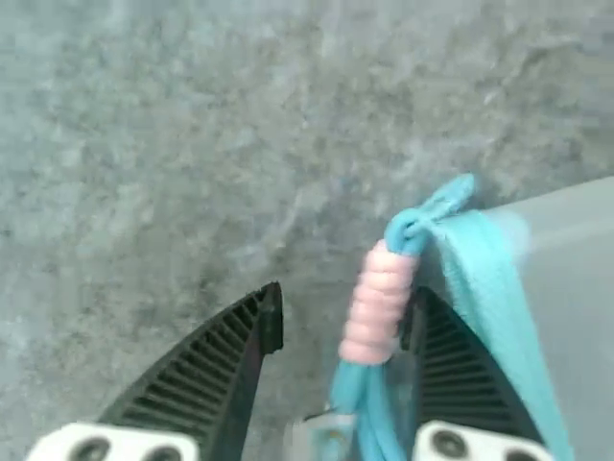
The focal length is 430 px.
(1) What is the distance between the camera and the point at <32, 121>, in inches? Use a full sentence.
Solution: The camera depth at the point at <32, 121> is 6.3 inches.
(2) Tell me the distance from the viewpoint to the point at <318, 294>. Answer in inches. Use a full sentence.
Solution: From where the picture was taken, the point at <318, 294> is about 5.9 inches away.
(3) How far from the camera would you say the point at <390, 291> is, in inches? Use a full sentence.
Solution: The distance between the lens and the point at <390, 291> is 5.3 inches.
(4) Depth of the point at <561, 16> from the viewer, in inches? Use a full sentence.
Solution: Looking through the camera, the point at <561, 16> is about 5.2 inches away.
